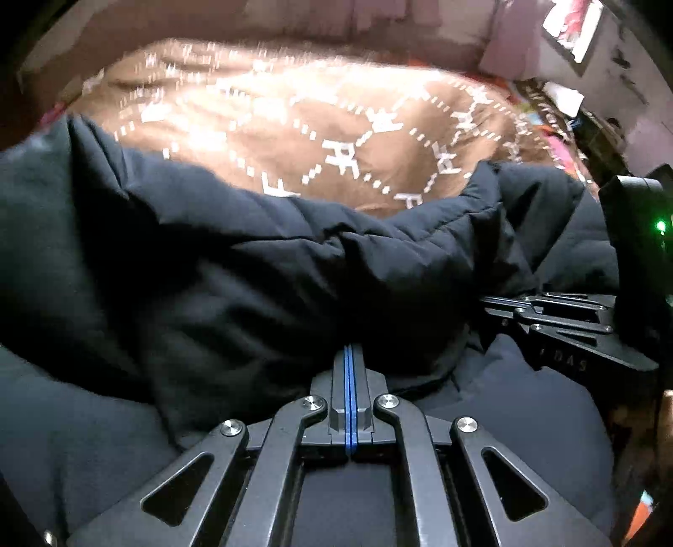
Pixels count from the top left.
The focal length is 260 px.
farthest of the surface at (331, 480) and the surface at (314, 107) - The surface at (314, 107).
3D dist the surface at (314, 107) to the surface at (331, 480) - 0.230 metres.
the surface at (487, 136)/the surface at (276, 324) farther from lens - The surface at (487, 136).
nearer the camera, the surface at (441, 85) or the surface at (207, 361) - The surface at (207, 361).
